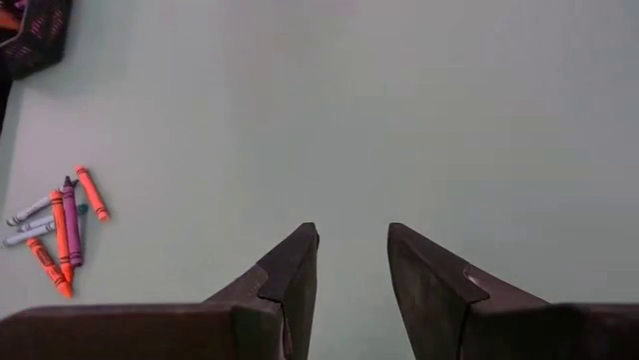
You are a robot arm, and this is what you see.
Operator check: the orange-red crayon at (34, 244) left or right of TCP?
Looks like left.

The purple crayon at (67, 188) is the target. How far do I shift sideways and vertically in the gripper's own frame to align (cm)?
Aligning the claw with the purple crayon at (67, 188) in gripper coordinates takes 27.4 centimetres left and 6.3 centimetres down.

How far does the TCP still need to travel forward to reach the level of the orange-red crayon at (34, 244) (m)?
About 0.188 metres along the axis.

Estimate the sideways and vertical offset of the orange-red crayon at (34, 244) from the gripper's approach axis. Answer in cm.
Move the gripper 30.4 centimetres left and 11.5 centimetres down.

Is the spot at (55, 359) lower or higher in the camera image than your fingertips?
The spot at (55, 359) is lower in the camera image.

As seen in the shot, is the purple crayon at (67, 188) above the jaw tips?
Yes.

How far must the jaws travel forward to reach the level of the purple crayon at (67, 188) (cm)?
Roughly 21.1 centimetres ahead of the tips.

